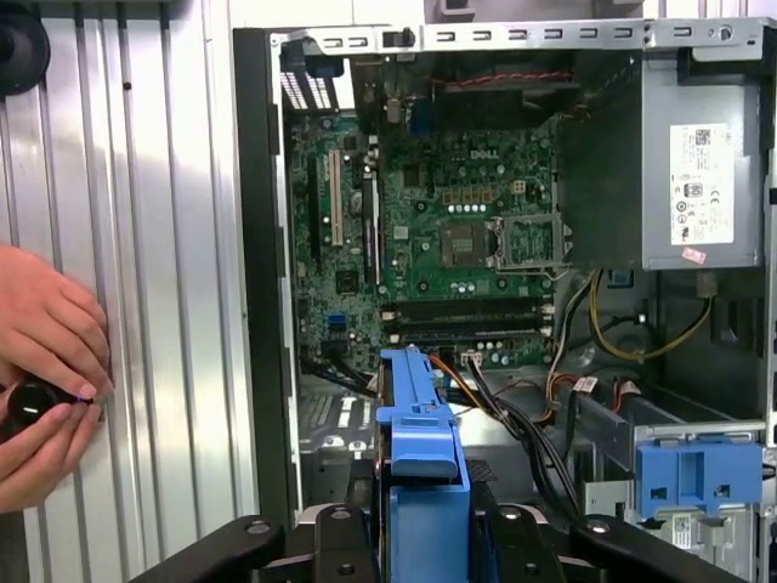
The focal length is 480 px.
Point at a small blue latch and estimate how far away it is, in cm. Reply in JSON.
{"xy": [705, 474], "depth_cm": 31.6}
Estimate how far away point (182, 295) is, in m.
0.474
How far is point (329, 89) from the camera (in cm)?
39.1
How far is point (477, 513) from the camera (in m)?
0.123
